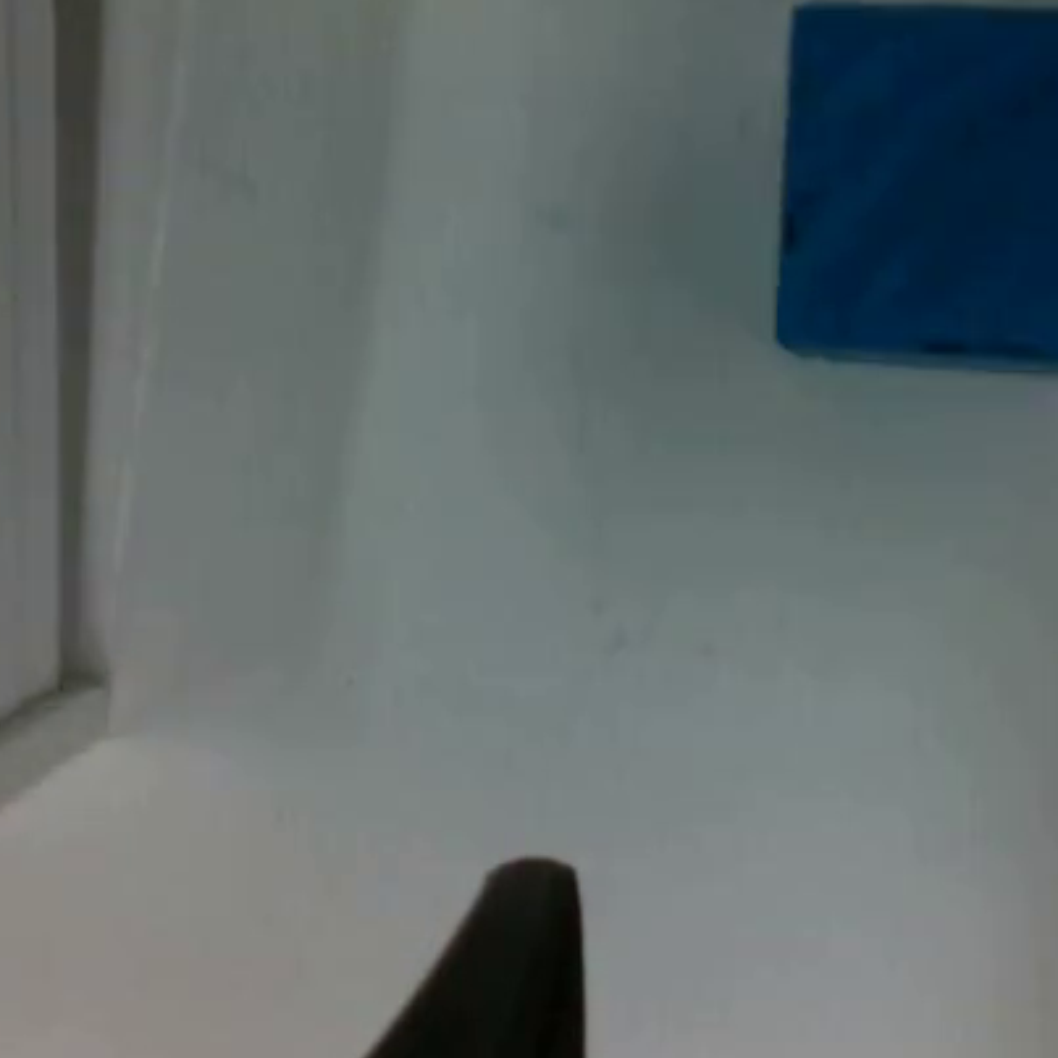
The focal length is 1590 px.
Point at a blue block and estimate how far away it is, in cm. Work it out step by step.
Pixel: (962, 182)
Opposite edges: (948, 362), (965, 5)
Size in the image = √((965 − 948)² + (362 − 5)²) = 357 px
Physical size ≈ 5.2 cm
Distance from the camera = focal length × physical size / size in the image = 1590 × 5.2 / 357 = 23.2 cm
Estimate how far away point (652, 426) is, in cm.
29.7
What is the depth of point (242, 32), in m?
0.308
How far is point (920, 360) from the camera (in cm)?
26.3
